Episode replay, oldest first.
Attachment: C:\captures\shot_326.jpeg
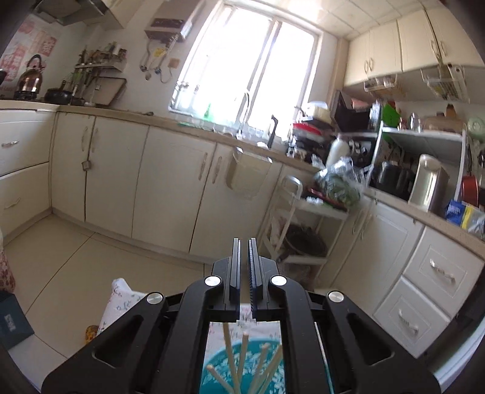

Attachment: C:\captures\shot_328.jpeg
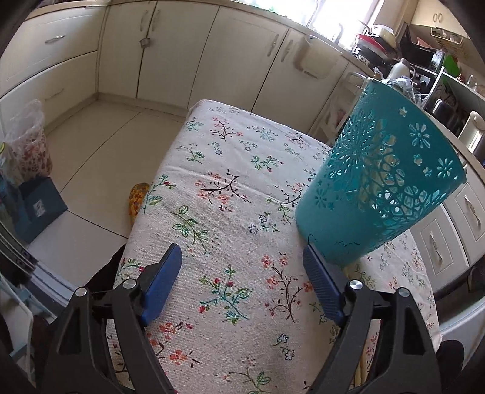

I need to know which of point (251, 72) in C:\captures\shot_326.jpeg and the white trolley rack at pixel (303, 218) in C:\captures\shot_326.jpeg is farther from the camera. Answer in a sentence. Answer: Looking at point (251, 72) in C:\captures\shot_326.jpeg and the white trolley rack at pixel (303, 218) in C:\captures\shot_326.jpeg, the one further back is point (251, 72) in C:\captures\shot_326.jpeg.
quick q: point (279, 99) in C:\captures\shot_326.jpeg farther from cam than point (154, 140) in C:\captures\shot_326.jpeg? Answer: yes
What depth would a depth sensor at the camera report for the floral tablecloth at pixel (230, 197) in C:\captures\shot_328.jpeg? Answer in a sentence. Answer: The floral tablecloth at pixel (230, 197) in C:\captures\shot_328.jpeg sits 179mm from the camera.
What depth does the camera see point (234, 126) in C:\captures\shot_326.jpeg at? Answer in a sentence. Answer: Point (234, 126) in C:\captures\shot_326.jpeg appears at a camera distance of 1380mm.
